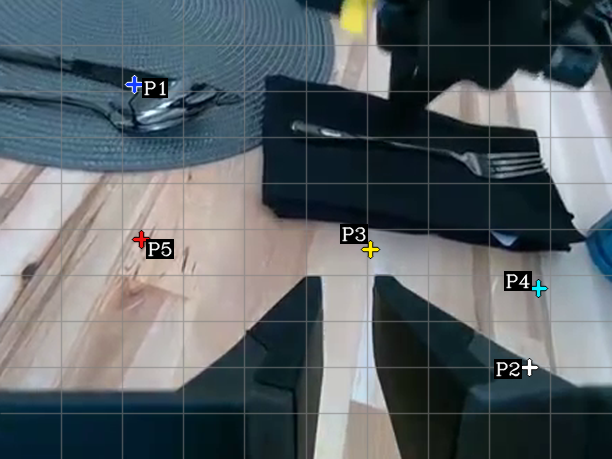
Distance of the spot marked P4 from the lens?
Approximately 31.5 cm
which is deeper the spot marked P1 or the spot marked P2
The spot marked P1
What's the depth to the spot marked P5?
Approximately 24.1 cm
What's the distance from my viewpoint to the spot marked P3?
Approximately 28.6 cm
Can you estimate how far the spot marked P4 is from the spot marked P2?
Approximately 28.2 cm
